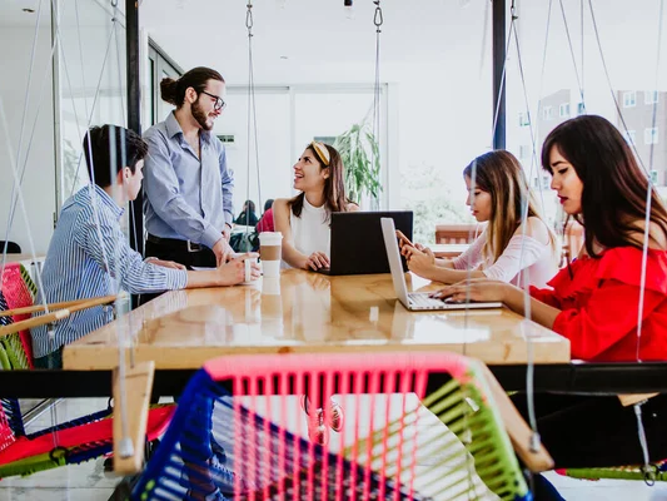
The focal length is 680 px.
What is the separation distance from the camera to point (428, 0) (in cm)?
513

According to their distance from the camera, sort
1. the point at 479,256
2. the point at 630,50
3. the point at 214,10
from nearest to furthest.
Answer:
1. the point at 479,256
2. the point at 214,10
3. the point at 630,50

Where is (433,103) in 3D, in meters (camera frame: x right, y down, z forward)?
(1.35, -1.98, 9.16)

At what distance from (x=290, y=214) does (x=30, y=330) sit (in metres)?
1.32

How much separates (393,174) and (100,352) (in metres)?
7.86

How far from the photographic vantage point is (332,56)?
23.0 feet

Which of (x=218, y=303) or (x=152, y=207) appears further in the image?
(x=152, y=207)

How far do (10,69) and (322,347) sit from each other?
3.51 m

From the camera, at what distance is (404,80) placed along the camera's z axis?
8362mm

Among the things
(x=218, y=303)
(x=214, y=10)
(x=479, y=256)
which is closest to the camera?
(x=218, y=303)

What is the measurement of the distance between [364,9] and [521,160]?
133 inches

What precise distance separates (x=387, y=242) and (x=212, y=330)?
2.03 feet

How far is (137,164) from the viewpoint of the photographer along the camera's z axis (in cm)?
224

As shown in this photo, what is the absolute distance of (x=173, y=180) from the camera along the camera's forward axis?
2808 mm

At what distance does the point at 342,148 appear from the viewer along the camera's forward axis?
8.03 meters

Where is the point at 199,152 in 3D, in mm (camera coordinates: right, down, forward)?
(-592, -434, 2987)

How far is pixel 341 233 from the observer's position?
2325 mm

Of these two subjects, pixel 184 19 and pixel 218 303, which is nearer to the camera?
pixel 218 303

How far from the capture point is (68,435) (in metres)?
1.62

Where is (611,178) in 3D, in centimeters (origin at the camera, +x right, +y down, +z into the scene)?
(58, -15, 142)

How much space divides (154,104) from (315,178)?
394 cm

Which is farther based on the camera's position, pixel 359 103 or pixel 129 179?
pixel 359 103

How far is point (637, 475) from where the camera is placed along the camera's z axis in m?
1.46
